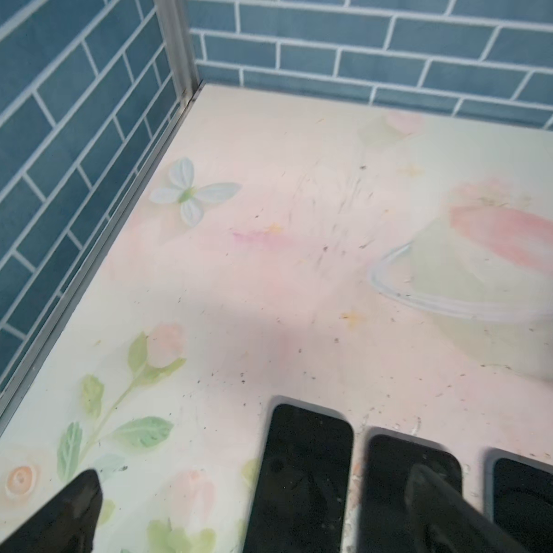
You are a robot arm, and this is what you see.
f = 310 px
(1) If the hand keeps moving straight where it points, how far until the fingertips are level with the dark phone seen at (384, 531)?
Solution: 7.4 cm
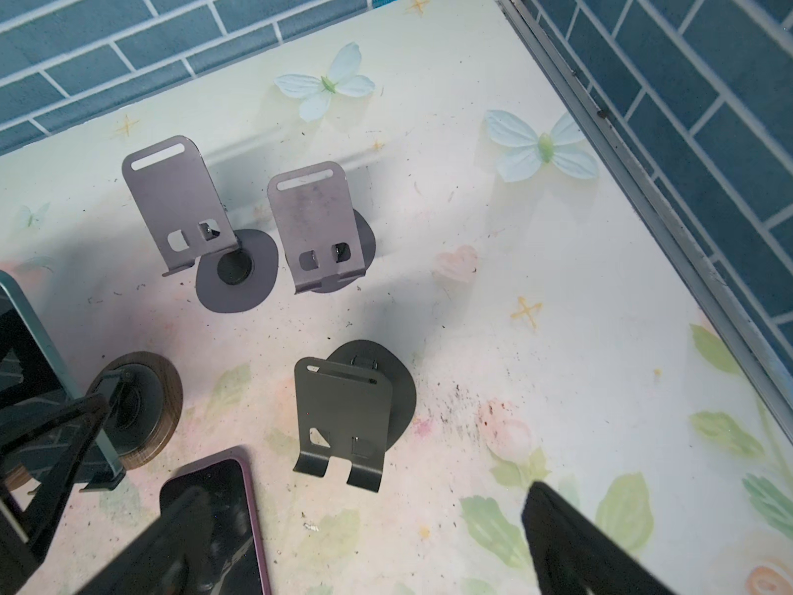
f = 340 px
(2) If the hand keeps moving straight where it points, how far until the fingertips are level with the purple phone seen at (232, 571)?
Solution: 7.5 cm
